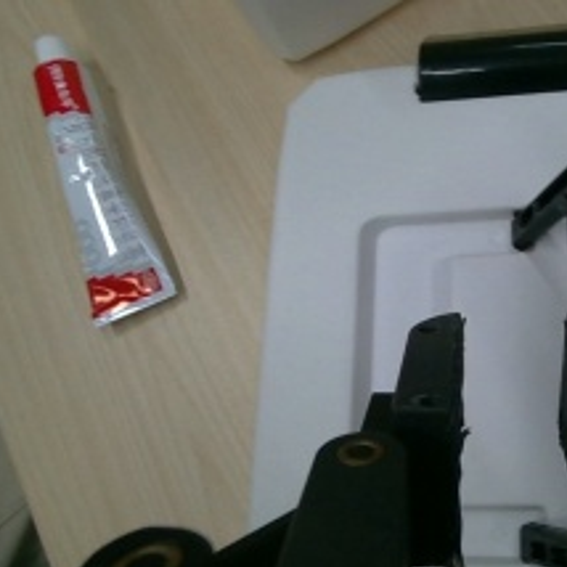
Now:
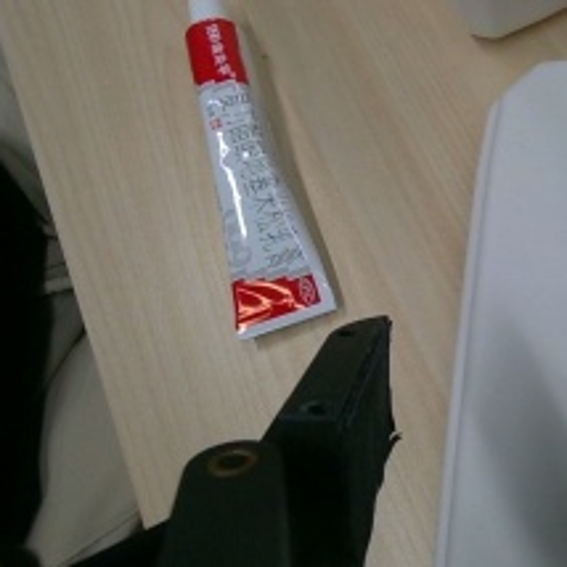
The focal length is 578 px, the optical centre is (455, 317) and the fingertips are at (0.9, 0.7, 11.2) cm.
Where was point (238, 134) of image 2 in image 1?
[83, 156]
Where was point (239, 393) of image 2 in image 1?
[101, 372]
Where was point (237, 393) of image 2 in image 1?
[98, 373]
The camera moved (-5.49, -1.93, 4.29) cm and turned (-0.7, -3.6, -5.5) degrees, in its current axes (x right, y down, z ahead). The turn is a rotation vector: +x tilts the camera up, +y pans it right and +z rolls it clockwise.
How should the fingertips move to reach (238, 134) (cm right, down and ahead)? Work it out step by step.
Match in image 1: (83, 156)
Lens distortion: small
Without the rotation = (83, 156) rotated by (0.7, 3.6, 5.5) degrees = (148, 122)
Shift in x = 148 - 238 = -90 px
Pixels from centre = 148 - 455 = -307 px
Depth = (focal length * move right - pixels from centre * move ahead) / shift = (578 * (-5.49) - (-307) * 4.29) / (-90) = (-3173.22 - (-1317.03)) / (-90) = -1856.19 / (-90) = 20.6 cm
Right of the camera = (x - centre x) * depth / focal length = (238 - 455) * 20.6 / 578 = -7.7 cm
Down from the camera = (y - centre y) * depth / focal length = (134 - 317) * 20.6 / 578 = -6.5 cm
Offset = (right, down, depth) - fingertips = (-7.7, -6.5, 20.6) - (0.9, 0.7, 11.2) = (-8.6, -7.2, 9.4) cm
Would the fingertips close on that exact spot? no
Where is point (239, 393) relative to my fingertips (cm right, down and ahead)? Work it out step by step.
Match in image 1: (101, 372)
Lens distortion: small
Without the rotation = (101, 372) rotated by (0.7, 3.6, 5.5) degrees = (146, 332)
Shift in x = 146 - 239 = -93 px
Pixels from centre = 146 - 455 = -309 px
Depth = (focal length * move right - pixels from centre * move ahead) / shift = (578 * (-5.49) - (-309) * 4.29) / (-93) = (-3173.22 - (-1325.61)) / (-93) = -1847.61 / (-93) = 19.9 cm
Right of the camera = (x - centre x) * depth / focal length = (239 - 455) * 19.9 / 578 = -7.4 cm
Down from the camera = (y - centre y) * depth / focal length = (393 - 317) * 19.9 / 578 = 2.6 cm
Offset = (right, down, depth) - fingertips = (-7.4, 2.6, 19.9) - (0.9, 0.7, 11.2) = (-8.3, 1.9, 8.7) cm
Would the fingertips close on that exact spot? no
